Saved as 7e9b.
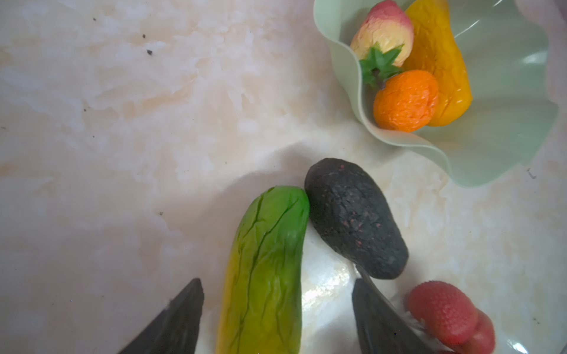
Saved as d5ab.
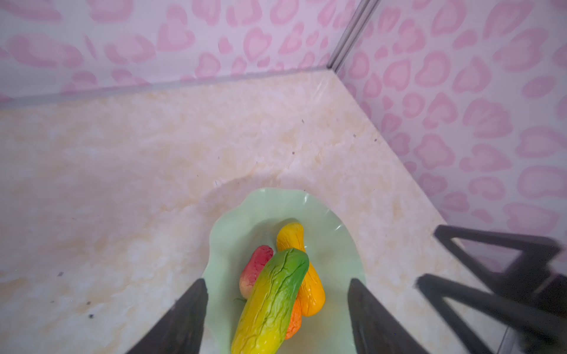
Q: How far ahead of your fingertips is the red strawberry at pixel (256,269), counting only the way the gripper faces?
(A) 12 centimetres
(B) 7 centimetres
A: (A)
